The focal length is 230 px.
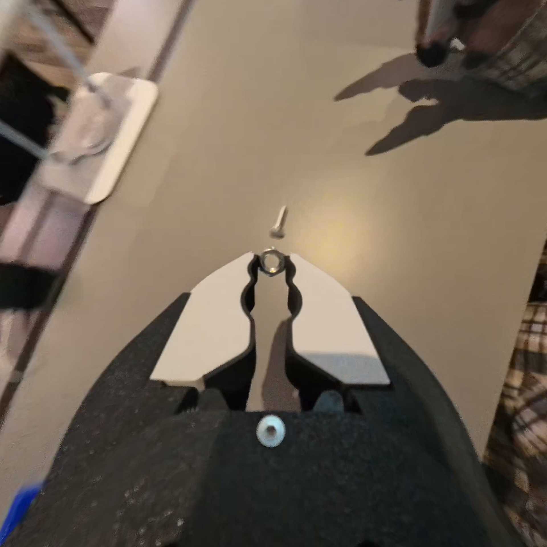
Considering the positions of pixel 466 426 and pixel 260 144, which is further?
pixel 260 144

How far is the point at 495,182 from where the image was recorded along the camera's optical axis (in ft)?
0.852

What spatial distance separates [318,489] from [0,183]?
1.388m

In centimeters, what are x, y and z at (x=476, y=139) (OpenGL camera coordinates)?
(24.0, 15.9, -27.1)

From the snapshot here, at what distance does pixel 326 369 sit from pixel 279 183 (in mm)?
293

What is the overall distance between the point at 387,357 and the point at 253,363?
42 millimetres

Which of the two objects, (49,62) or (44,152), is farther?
(49,62)

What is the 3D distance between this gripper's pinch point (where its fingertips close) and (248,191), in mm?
213

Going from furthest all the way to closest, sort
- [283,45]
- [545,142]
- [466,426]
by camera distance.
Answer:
1. [283,45]
2. [545,142]
3. [466,426]

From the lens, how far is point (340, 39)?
33.1 cm

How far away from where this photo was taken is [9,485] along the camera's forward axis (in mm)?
330

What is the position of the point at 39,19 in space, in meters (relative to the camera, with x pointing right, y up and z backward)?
(-0.301, 0.326, -0.295)

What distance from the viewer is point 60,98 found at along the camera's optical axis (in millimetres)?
966

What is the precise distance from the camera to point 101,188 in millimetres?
377

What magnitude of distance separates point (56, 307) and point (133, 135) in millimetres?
304

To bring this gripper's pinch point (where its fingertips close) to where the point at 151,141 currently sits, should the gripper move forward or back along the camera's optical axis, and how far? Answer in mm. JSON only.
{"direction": "forward", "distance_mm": 232}

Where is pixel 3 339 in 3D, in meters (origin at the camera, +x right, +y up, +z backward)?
(-0.436, -0.107, -0.370)

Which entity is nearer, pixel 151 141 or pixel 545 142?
pixel 545 142

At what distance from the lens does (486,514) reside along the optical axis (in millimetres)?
42

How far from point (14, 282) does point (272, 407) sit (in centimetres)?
43.5

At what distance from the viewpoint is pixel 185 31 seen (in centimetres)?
39.7

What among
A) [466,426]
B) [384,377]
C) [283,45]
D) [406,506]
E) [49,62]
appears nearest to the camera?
[406,506]

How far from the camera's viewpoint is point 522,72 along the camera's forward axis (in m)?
0.228

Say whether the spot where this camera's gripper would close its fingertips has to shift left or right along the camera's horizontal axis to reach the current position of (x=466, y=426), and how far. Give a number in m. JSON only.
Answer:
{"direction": "right", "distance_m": 0.196}

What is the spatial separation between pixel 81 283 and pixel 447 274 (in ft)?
1.662

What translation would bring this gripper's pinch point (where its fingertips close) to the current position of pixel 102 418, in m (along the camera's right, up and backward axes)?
(-0.039, -0.044, 0.089)

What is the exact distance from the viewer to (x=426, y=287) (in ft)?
0.848
